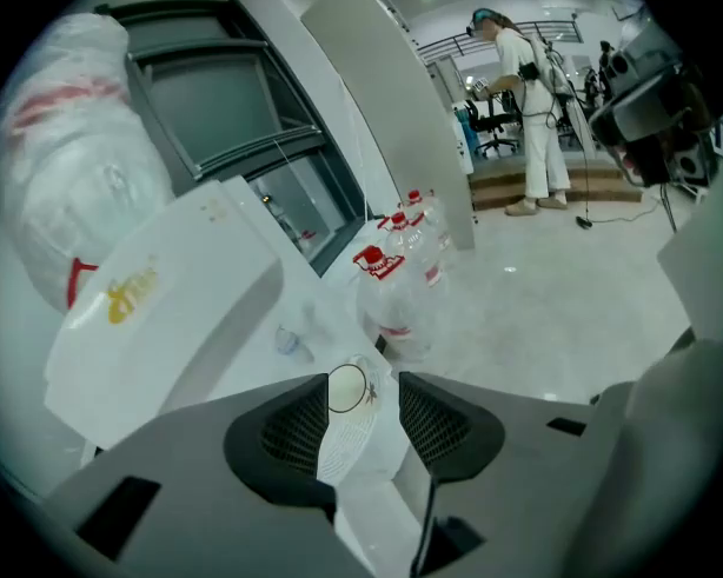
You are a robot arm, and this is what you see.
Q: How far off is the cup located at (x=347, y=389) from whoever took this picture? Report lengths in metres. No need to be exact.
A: About 0.31m
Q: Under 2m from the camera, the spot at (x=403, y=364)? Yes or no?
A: Yes
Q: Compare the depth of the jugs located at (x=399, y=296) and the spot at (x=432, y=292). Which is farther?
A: The spot at (x=432, y=292)
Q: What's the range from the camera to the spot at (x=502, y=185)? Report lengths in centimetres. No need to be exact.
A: About 151cm
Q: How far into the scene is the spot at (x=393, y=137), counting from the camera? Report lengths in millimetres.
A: About 884mm
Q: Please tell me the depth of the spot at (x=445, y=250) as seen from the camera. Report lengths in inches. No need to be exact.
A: About 43in
